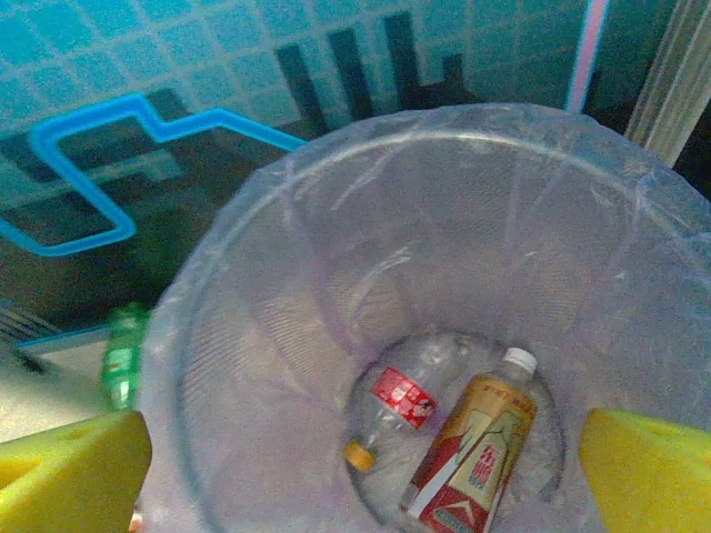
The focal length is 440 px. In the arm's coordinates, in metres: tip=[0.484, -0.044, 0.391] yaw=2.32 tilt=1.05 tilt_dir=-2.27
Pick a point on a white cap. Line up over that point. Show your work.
White cap: at (520, 359)
Where the gripper would land: (445, 520)
Offset right in the picture ≈ 0.085 m
Offset up in the picture ≈ 0.134 m
Picture right, in the arm's axes = (cos(yaw), sin(yaw)) = (cos(2.32), sin(2.32)) = (-0.681, 0.732)
Picture up, in the arm's axes = (-sin(yaw), cos(yaw)) = (-0.732, -0.681)
Move = offset right × picture right + offset up × picture up = 0.085 × (-0.681, 0.732) + 0.134 × (-0.732, -0.681) = (-0.156, -0.029) m
New position = tip + move = (0.484, -0.044) + (-0.156, -0.029) = (0.328, -0.073) m
Length of the move = √((-0.156)² + (-0.029)²) = 0.159 m
Lined up before the move (within 0.02 m)? 0.159 ≥ 0.02, so no
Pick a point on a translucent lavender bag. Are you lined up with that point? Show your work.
Translucent lavender bag: at (333, 244)
Where the gripper would land: (445, 520)
Offset right in the picture ≈ -0.052 m
Offset up in the picture ≈ 0.166 m
Picture right, in the arm's axes = (cos(yaw), sin(yaw)) = (cos(2.32), sin(2.32)) = (-0.681, 0.732)
Picture up, in the arm's axes = (-sin(yaw), cos(yaw)) = (-0.732, -0.681)
Move = offset right × picture right + offset up × picture up = -0.052 × (-0.681, 0.732) + 0.166 × (-0.732, -0.681) = (-0.086, -0.151) m
New position = tip + move = (0.484, -0.044) + (-0.086, -0.151) = (0.398, -0.195) m
Length of the move = √((-0.086)² + (-0.151)²) = 0.174 m
Lined up (within 0.02 m)? 0.174 ≥ 0.02, so no
